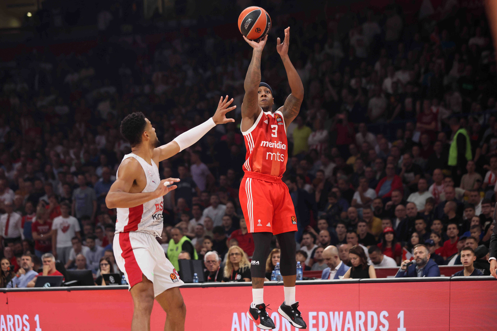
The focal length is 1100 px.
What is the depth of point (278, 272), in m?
16.66
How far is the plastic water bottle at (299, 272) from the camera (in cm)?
1604.7
